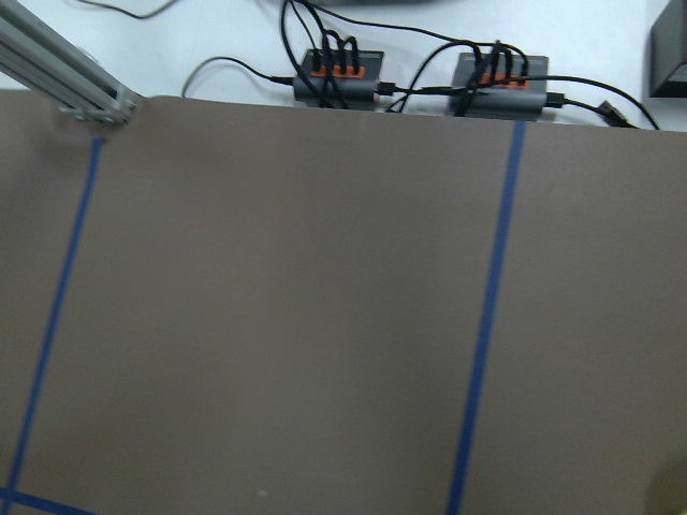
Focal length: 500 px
I want to know how far the spot at pixel <348, 367> is from the camera. Report lengths in centimetres.
Around 41.2 centimeters
I want to know how far the spot at pixel <458, 120> is from the camera. Report lengths in centimetres.
Around 42.7 centimeters
I want to know how far the spot at pixel <121, 87> is from the camera. Report lengths in centimetres.
Around 48.3 centimeters
I want to know how far the spot at pixel <405, 76> is from the camera. Report lengths in centimetres.
Around 52.8 centimeters
I want to know how far the spot at pixel <57, 364> is from the camera. Report lengths in centimetres.
Around 45.7 centimeters
I want to know how far the spot at pixel <179, 162> is from the camera. Report lengths in centimetres.
Around 46.7 centimeters
Report the depth value at the spot at pixel <28, 470>. Report lengths in centimetres.
Around 44.5 centimeters
